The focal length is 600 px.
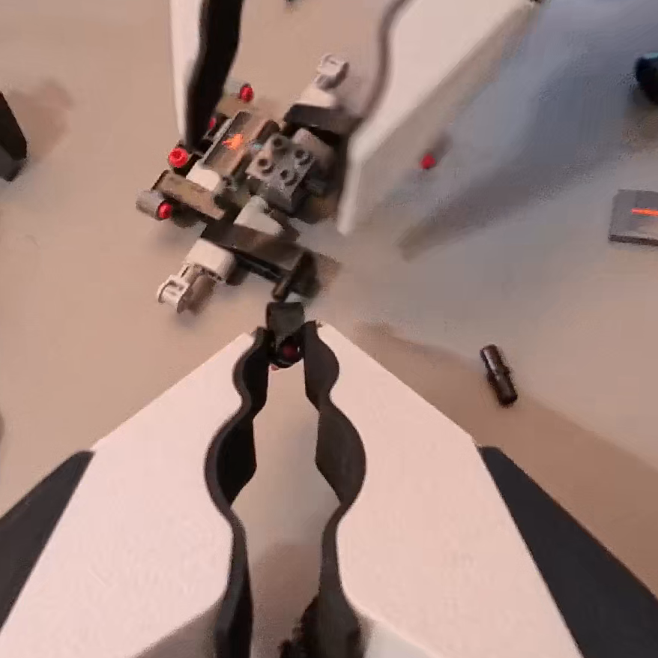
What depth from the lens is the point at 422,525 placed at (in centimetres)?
8.0

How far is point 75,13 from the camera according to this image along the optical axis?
271mm

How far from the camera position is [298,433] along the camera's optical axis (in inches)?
6.70

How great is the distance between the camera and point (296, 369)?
18.0cm

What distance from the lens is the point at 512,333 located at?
0.17 metres

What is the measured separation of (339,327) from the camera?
18.4cm

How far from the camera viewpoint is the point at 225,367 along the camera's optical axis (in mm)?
113

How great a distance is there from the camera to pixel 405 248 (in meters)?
0.19

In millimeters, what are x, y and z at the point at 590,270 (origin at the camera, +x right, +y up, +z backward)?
(72, 14, -180)

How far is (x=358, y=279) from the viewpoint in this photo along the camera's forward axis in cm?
19.0
